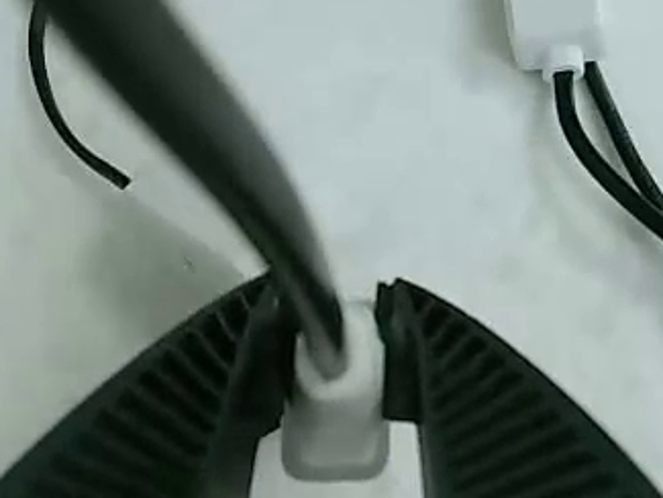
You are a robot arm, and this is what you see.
Prompt: For this image, determine the depth of the spot at pixel (164,278). Use a full sentence.
Response: Relative to the camera, the spot at pixel (164,278) sits at a depth of 24.4 cm.

Prompt: distance from camera to the plug near (333,433)? Use a full sentence.
Response: The estimated depth of the plug near (333,433) from the camera is 12.9 cm.

Prompt: Tell me the distance from the viewpoint to the spot at pixel (661,323). Use a full sentence.
Response: The camera sees the spot at pixel (661,323) at a depth of 21.8 cm.

Prompt: depth from camera for the spot at pixel (13,454)
Use a full sentence.
Response: The depth of the spot at pixel (13,454) is 22.6 cm.

Prompt: Tell me the distance from the viewpoint to the spot at pixel (653,190). Use a full sentence.
Response: Measured from the camera, the spot at pixel (653,190) is 23.0 cm away.

Prompt: Need depth of the spot at pixel (80,331) from the camera. Use a full sentence.
Response: The distance from the camera to the spot at pixel (80,331) comes out to 24.0 cm.

